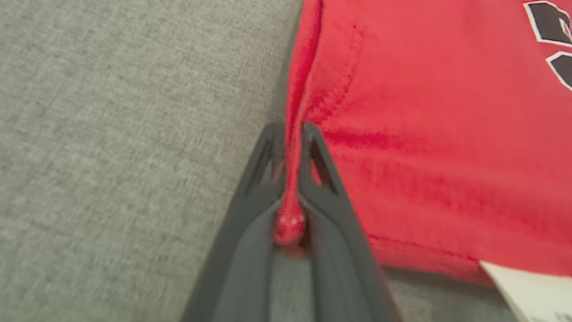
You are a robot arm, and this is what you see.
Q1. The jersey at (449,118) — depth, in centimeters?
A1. Estimated at 14.1 cm.

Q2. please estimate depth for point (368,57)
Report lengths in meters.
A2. About 0.145 m.

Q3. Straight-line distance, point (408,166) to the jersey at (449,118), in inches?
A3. The distance is about 1.2 in.

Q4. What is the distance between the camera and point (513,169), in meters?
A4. The camera is 0.138 m from point (513,169).

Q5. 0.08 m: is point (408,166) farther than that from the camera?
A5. Yes

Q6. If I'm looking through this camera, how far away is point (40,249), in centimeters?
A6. About 8.5 cm.

